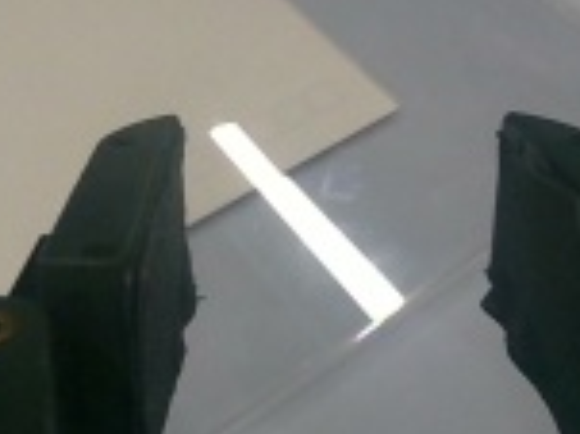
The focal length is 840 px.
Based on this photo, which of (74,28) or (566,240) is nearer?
(566,240)

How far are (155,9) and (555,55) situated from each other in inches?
4.71

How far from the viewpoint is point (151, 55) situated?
0.24 m

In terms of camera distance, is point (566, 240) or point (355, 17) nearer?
point (566, 240)

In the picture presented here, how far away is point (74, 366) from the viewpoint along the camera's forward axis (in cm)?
7.4

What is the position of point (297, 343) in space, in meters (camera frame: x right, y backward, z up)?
(0.002, -0.190, -0.028)

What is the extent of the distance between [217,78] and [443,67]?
6.5cm

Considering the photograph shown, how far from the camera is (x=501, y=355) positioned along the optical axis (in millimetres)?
190

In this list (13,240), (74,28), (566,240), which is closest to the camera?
(566,240)

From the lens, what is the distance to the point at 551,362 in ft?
0.29

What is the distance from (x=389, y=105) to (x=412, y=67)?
0.68 inches

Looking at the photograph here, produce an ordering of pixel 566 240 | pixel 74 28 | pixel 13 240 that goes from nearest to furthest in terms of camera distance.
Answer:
1. pixel 566 240
2. pixel 13 240
3. pixel 74 28

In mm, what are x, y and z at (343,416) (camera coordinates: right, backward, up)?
(11, -182, -41)

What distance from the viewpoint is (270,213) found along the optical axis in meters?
0.21

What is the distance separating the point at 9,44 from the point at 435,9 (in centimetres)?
12.9

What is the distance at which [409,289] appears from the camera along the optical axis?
198 mm

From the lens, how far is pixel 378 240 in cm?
20.6

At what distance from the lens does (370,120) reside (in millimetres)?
226

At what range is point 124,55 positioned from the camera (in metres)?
0.24

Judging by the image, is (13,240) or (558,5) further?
(558,5)

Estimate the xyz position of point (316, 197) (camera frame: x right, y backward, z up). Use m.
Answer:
(0.007, -0.212, 0.005)

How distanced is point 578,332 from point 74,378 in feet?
0.15

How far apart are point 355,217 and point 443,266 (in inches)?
0.96
